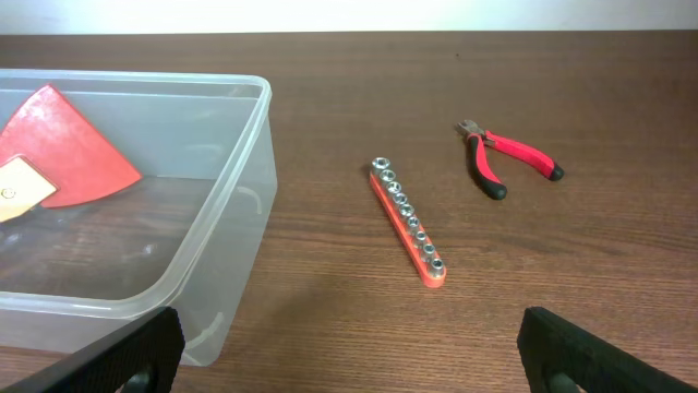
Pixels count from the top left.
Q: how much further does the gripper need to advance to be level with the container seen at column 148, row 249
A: roughly 16 centimetres
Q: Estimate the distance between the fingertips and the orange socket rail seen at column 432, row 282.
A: roughly 16 centimetres
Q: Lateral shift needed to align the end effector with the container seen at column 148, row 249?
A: 16 centimetres left
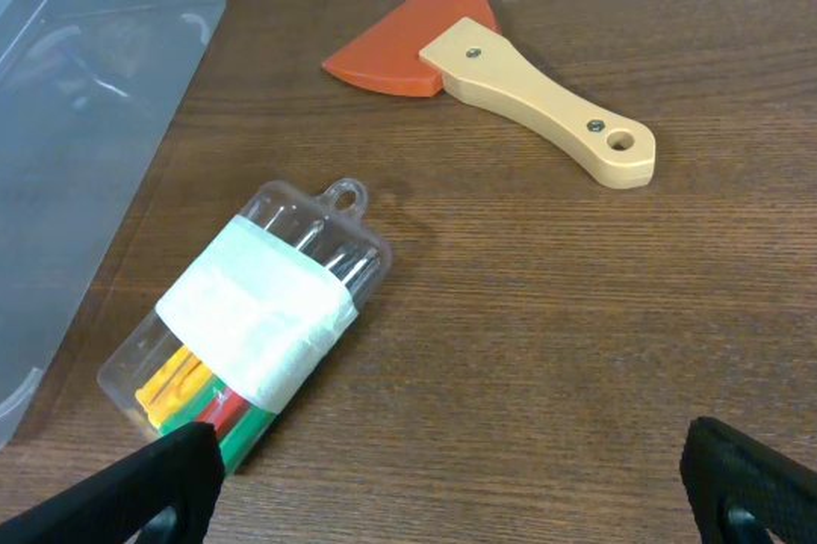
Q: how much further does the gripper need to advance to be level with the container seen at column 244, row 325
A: roughly 8 centimetres
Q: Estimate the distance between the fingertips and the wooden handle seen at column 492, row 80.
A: roughly 18 centimetres
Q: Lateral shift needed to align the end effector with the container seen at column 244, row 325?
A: 8 centimetres left
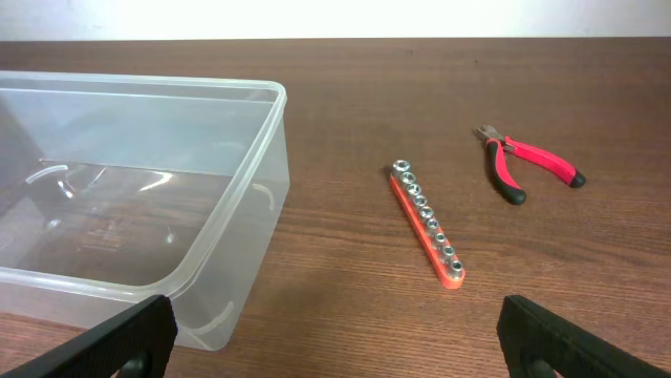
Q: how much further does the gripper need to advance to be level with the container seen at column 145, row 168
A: roughly 27 centimetres
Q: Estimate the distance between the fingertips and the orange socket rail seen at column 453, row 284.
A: roughly 17 centimetres
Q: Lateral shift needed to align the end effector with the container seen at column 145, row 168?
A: 20 centimetres left
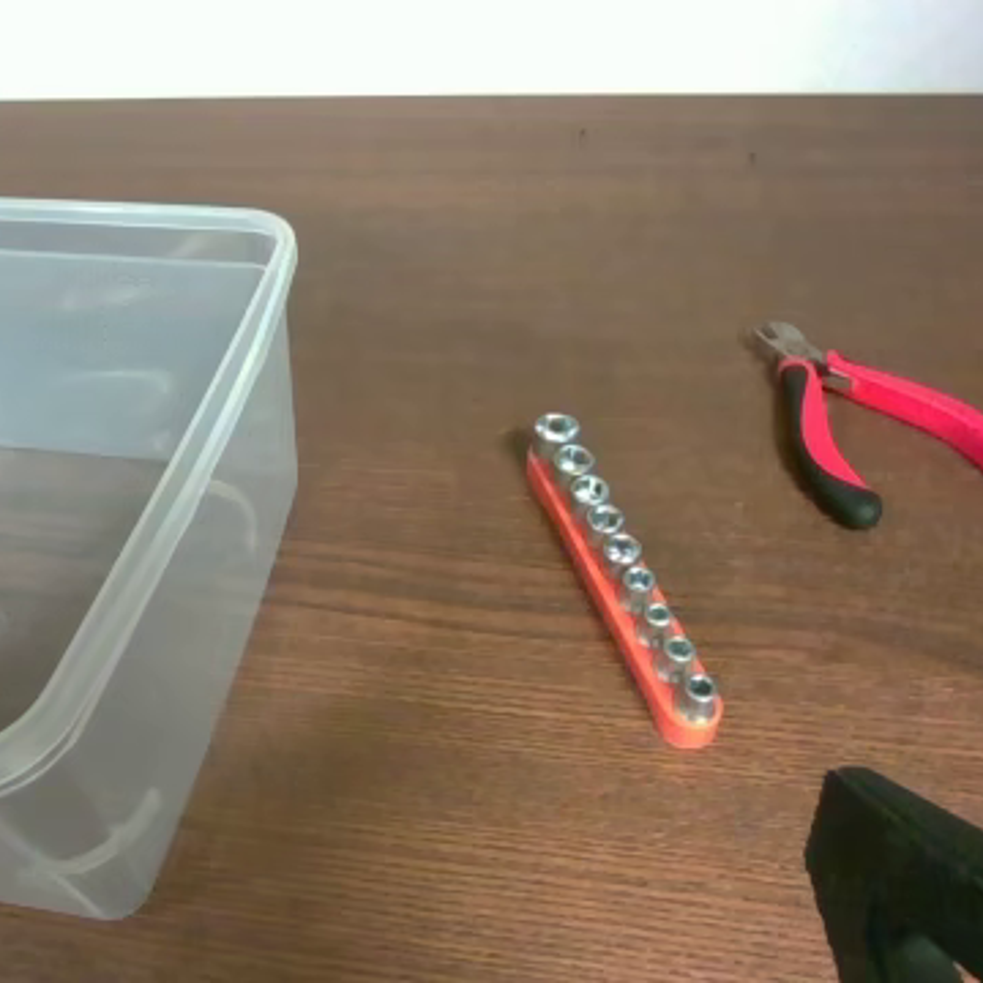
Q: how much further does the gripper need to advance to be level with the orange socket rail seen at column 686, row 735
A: roughly 12 centimetres
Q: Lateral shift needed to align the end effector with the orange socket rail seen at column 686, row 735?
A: 8 centimetres right
